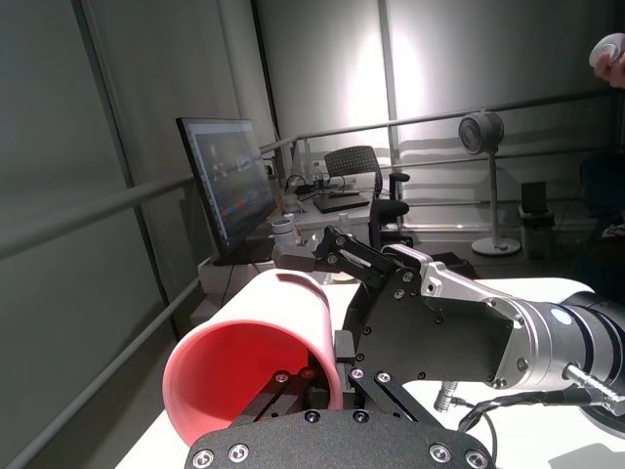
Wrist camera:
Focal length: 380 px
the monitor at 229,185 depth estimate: 115 centimetres
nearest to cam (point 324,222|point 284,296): point 284,296
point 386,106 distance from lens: 332 centimetres
